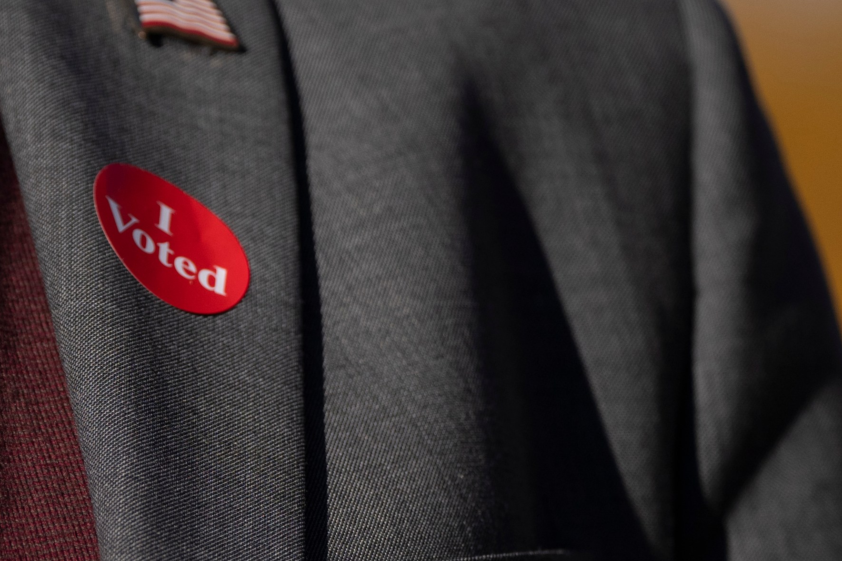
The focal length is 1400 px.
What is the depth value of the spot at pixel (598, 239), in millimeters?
260 millimeters

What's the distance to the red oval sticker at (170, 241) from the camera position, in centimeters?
22 centimeters

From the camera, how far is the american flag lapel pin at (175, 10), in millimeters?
242 millimeters

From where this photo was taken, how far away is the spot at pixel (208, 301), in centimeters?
22 centimeters

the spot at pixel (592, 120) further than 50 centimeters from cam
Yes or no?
no

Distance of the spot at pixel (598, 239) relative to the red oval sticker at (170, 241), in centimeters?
9 centimeters

